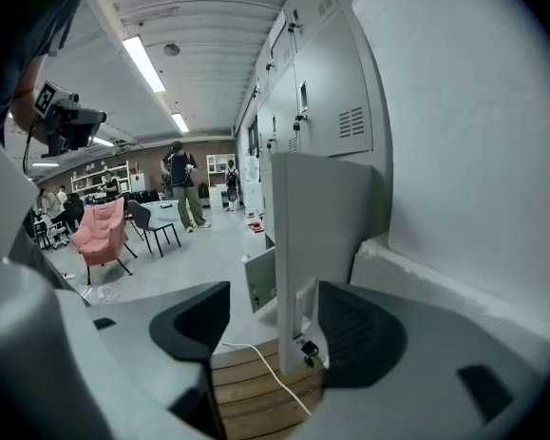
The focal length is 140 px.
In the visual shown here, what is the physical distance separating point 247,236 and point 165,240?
1828mm

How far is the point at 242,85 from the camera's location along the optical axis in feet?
7.078

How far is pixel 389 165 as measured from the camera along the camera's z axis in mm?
213

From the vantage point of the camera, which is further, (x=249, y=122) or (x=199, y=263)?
(x=249, y=122)

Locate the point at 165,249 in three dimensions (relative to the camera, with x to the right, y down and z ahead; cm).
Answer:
(-162.3, 45.5, 181.4)

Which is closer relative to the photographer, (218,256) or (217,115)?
(218,256)

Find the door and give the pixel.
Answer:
(303, 239)

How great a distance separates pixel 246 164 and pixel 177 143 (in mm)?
1277

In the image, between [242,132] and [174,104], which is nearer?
[174,104]

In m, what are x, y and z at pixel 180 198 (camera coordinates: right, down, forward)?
(-1.693, -0.381, 2.284)

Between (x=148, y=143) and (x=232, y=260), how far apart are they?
16.800 feet

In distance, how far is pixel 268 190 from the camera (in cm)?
90.1

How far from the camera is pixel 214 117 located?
339.7cm

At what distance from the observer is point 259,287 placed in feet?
2.727

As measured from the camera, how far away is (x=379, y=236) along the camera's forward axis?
24.7cm

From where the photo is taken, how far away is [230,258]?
5.423 ft

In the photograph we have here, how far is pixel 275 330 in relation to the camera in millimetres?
790

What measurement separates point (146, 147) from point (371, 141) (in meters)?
6.129
